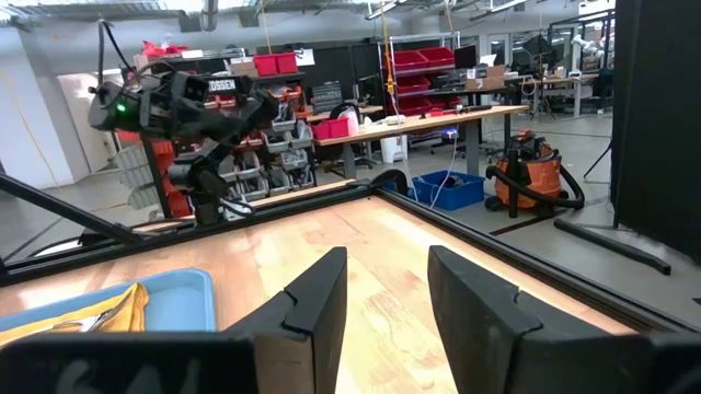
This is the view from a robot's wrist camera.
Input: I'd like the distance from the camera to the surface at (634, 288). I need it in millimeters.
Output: ~1609 millimeters
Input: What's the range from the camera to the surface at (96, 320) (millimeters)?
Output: ~446 millimeters
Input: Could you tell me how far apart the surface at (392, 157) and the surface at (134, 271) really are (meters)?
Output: ~3.523 meters
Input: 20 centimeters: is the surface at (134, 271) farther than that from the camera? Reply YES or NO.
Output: YES
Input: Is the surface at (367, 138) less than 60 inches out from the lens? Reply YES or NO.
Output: NO
